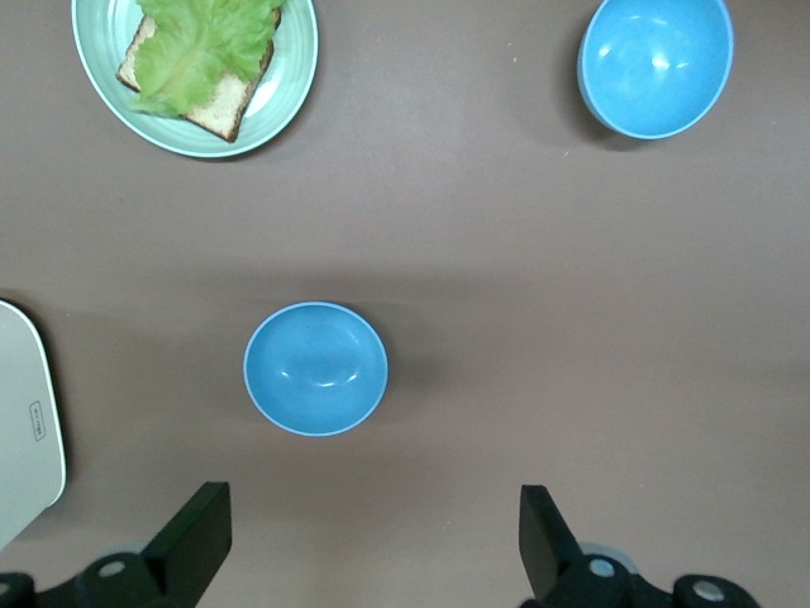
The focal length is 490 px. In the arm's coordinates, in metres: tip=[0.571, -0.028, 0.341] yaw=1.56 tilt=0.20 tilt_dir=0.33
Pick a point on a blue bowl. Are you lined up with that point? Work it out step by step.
Blue bowl: at (317, 361)
Going straight down, the gripper lands at: (375, 279)
Gap right in the picture: about -0.063 m
Gap up in the picture: about -0.081 m
Picture right, in the arm's axes = (cos(yaw), sin(yaw)) = (cos(1.56), sin(1.56)) = (0.011, 1.000)
Picture up, in the arm's axes = (-sin(yaw), cos(yaw)) = (-1.000, 0.011)
Move = gap right * picture right + gap up * picture up = -0.063 * (0.011, 1.000) + (-0.081) * (-1.000, 0.011) = (0.080, -0.064) m
New position = tip + move = (0.571, -0.028) + (0.080, -0.064) = (0.651, -0.092) m
Length of the move = sqrt(0.080^2 + (-0.064)^2) = 0.102 m
Lined up (within 0.02 m)? 0.102 >= 0.02, so no
